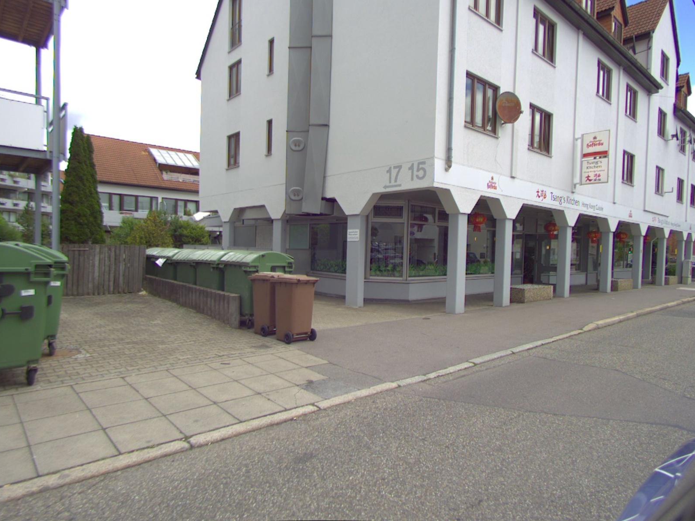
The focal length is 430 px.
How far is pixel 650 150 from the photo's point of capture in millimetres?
20912

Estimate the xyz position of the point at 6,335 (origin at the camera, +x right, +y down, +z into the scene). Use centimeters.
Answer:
(-336, 72, 407)

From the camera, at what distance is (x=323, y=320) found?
30.2 ft

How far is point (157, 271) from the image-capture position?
11.7m

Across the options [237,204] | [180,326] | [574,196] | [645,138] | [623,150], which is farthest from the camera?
[645,138]

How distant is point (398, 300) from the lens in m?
13.3

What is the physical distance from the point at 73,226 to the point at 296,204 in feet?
25.9

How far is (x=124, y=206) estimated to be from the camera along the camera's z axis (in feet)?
105

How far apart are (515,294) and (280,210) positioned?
7.96 metres

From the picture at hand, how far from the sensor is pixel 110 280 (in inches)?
435

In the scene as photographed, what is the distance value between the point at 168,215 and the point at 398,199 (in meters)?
21.9

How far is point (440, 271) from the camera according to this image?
48.6ft

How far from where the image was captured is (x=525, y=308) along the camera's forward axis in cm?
1174

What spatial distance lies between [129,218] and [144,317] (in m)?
22.9

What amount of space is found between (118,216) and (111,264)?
22.3 m

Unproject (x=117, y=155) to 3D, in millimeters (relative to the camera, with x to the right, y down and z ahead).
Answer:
(-18863, -8289, 34170)

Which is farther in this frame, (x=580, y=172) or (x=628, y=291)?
(x=628, y=291)

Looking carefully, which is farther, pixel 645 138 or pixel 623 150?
pixel 645 138

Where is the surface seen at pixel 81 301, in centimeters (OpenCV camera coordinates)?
(-628, 92, 983)

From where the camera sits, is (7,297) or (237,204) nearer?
(7,297)

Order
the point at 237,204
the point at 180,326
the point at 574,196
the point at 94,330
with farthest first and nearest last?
the point at 237,204, the point at 574,196, the point at 180,326, the point at 94,330

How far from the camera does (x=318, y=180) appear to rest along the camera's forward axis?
12704mm

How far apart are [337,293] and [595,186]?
10423 millimetres
